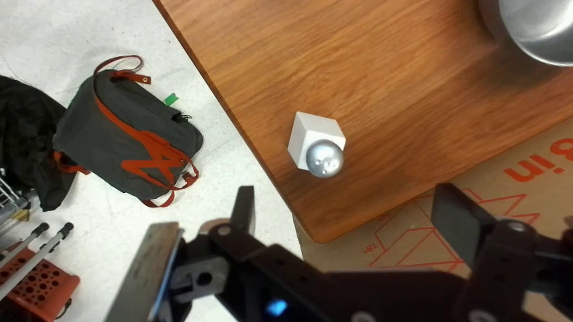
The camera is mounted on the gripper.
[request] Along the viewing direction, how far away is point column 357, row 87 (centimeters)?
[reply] 28.2 cm.
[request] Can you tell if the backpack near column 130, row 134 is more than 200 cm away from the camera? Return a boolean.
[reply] False
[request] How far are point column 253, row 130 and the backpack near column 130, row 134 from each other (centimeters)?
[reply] 74.9 cm.
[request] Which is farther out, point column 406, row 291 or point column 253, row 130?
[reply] Point column 253, row 130.
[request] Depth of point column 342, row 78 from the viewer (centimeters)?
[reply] 28.0 cm.
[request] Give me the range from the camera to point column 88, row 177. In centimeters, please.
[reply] 104.9 cm.
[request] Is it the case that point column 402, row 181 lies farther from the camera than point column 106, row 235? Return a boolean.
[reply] False
